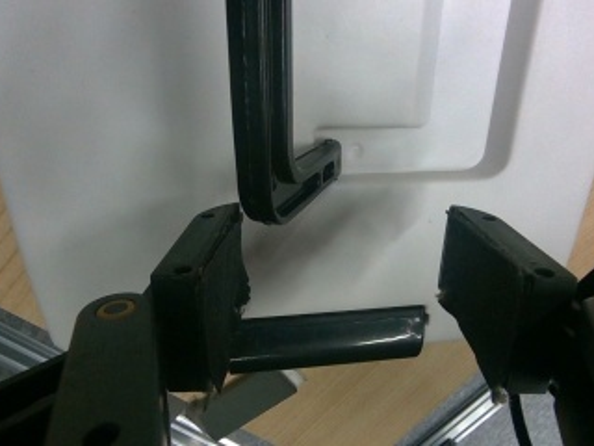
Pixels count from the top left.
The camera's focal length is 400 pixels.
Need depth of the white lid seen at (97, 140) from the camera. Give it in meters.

0.103m

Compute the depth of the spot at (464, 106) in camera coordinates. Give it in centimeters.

11.7cm

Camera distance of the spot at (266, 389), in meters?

0.169m

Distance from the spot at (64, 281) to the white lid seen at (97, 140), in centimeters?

3.7cm

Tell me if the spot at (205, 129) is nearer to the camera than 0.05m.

nope

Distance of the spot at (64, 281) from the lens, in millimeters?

102mm

